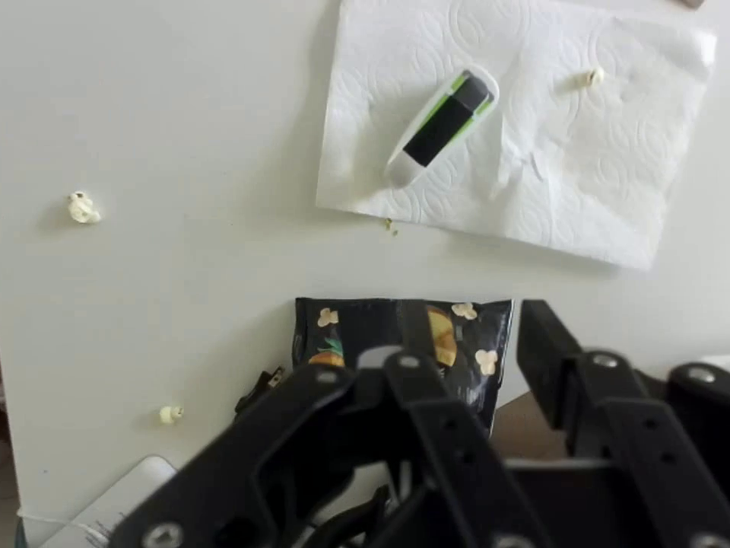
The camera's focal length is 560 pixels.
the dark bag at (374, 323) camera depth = 43.9 cm
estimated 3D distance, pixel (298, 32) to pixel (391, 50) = 7.1 cm
